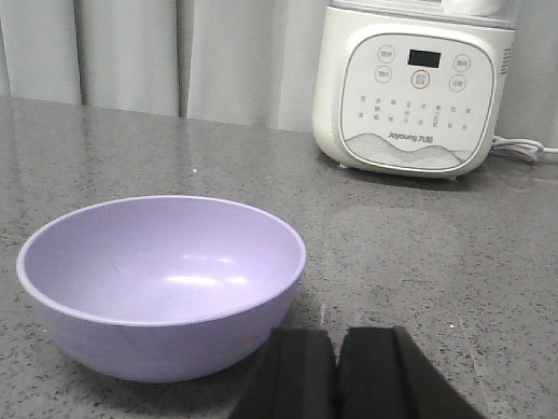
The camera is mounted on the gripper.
How much jaw opening does the bowl require (m)?
0.113 m
